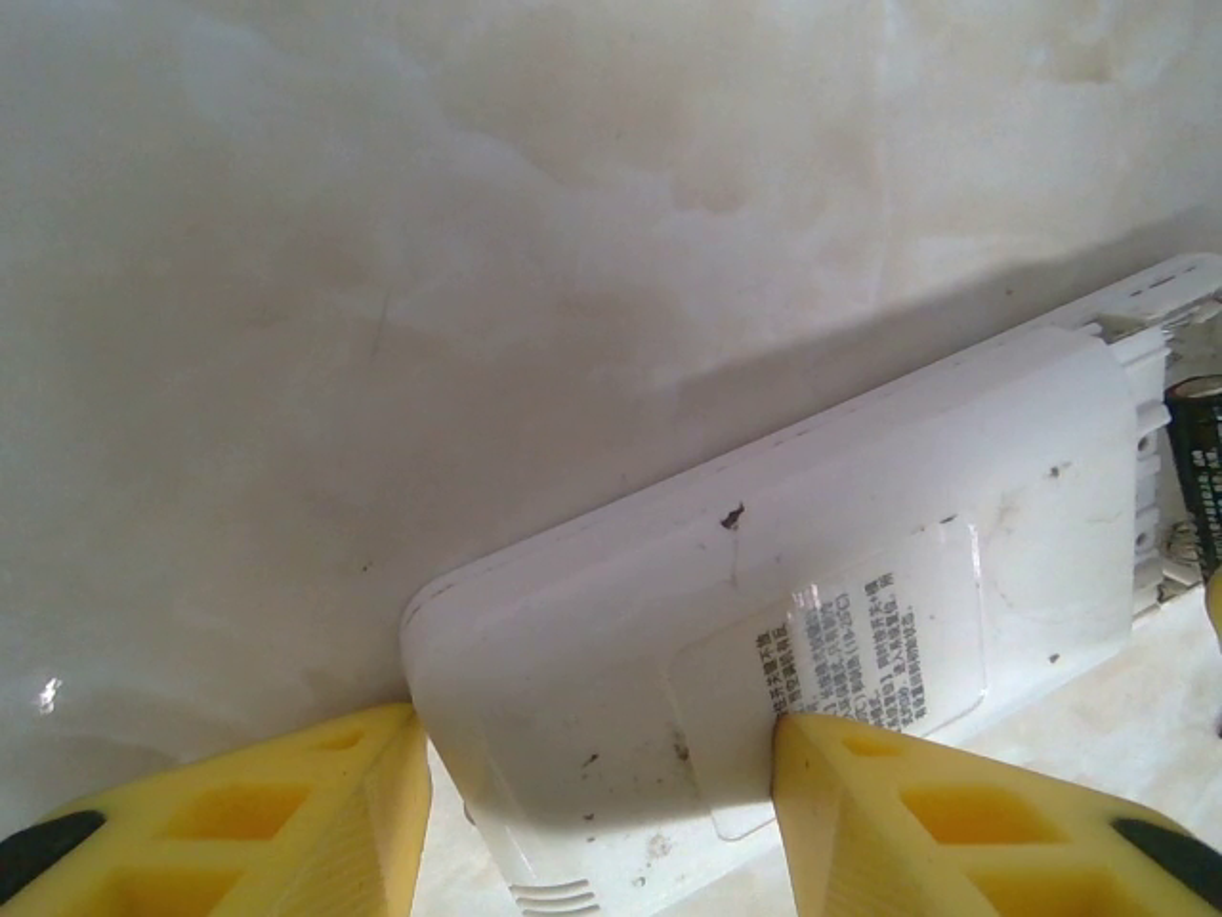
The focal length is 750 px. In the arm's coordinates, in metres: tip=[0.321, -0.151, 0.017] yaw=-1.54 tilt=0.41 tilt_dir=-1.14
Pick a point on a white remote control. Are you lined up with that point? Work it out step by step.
White remote control: at (764, 593)
Spot straight below the gripper: (604, 739)
Offset right in the image ≈ 0.015 m
Offset up in the image ≈ 0.023 m
Image right, in the arm's axes = (cos(yaw), sin(yaw)) = (cos(-1.54), sin(-1.54)) = (0.031, -1.000)
Image up, in the arm's axes = (-sin(yaw), cos(yaw)) = (1.000, 0.031)
Move = offset right × image right + offset up × image up = 0.015 × (0.031, -1.000) + 0.023 × (1.000, 0.031) = (0.023, -0.014) m
Goal = tip + move = (0.321, -0.151) + (0.023, -0.014) = (0.344, -0.165) m
Length of the move = √(0.023² + (-0.014)²) = 0.027 m
Lined up (within 0.02 m)? 0.027 ≥ 0.02, so no
